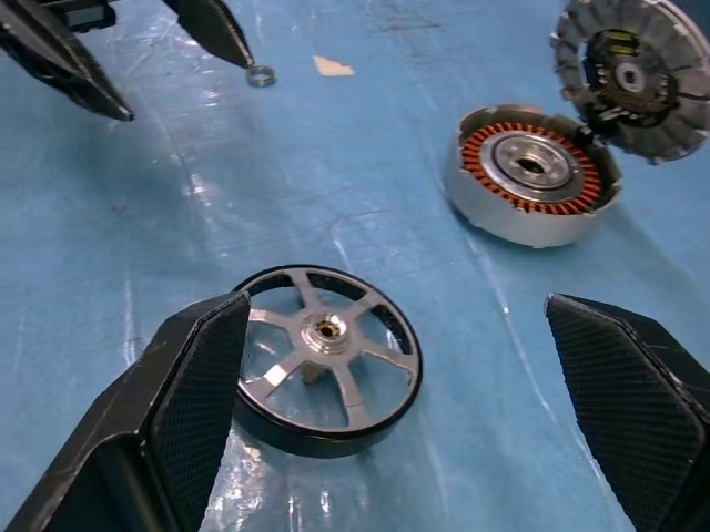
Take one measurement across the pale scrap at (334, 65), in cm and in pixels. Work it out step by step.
Actual size ~ 2.6 cm
Opposite edges: (315, 65), (348, 65)
Size in the image = 348 - 315 = 33 px
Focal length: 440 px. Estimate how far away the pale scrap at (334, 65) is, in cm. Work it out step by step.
Depth = focal length * actual size / size in the image = 440 * 2.6 / 33 = 34.7 cm
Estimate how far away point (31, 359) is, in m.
0.177
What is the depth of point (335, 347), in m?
0.172
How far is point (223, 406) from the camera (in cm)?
8.6
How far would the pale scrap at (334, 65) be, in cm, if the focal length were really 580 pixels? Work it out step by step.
Depth = focal length * actual size / size in the image = 580 * 2.6 / 33 = 45.7 cm
